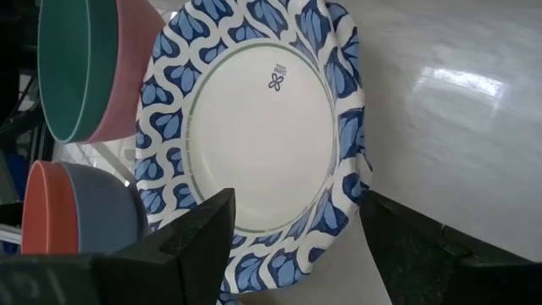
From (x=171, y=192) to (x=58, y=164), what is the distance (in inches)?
6.17

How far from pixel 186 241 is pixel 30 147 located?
0.727 metres

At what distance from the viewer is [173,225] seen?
7.4 cm

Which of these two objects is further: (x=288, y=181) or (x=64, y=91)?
(x=64, y=91)

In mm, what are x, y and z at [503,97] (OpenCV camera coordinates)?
(90, -22, 106)

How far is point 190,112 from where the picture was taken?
20.3cm

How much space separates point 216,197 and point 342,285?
9.3cm

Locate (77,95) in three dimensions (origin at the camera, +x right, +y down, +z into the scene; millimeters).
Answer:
(-197, -59, 276)

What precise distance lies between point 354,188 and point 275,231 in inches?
2.90

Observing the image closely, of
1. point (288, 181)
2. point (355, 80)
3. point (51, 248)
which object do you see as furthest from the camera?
point (51, 248)

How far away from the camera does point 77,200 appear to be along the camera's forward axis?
0.806 feet

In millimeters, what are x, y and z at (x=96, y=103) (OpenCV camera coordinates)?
(-124, -35, 193)

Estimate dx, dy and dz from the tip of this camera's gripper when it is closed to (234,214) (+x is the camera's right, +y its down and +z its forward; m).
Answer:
(-0.026, 0.006, 0.000)

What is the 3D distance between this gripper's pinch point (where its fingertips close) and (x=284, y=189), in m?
0.055

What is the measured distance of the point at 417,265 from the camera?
72 mm

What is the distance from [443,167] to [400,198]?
2.3cm

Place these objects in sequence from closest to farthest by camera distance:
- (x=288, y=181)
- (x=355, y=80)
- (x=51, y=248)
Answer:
(x=355, y=80)
(x=288, y=181)
(x=51, y=248)

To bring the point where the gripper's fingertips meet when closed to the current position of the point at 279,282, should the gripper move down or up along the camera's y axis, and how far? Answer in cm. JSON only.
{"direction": "down", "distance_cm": 3.7}

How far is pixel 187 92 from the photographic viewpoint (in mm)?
199

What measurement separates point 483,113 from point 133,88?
21.2cm

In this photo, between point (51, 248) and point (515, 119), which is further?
point (51, 248)

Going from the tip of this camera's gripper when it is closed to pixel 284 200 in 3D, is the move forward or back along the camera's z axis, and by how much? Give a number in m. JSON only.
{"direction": "forward", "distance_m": 0.053}

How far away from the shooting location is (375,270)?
0.442 feet

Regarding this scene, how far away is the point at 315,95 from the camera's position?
150mm

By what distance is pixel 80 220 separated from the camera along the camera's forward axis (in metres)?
0.241

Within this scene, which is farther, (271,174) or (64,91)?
(64,91)

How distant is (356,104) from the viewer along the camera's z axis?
0.099 metres
